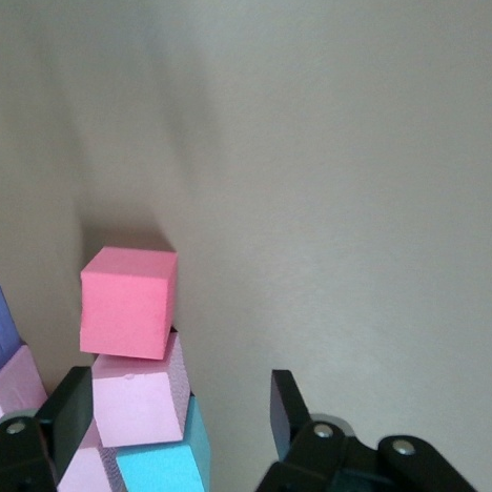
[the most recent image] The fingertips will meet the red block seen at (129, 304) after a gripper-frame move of 41 millimetres to the left, 13 millimetres up and 108 millimetres forward.
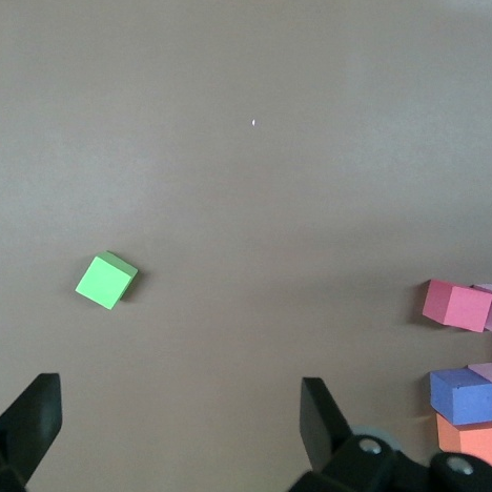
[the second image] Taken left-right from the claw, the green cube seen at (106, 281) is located 136 millimetres to the left.
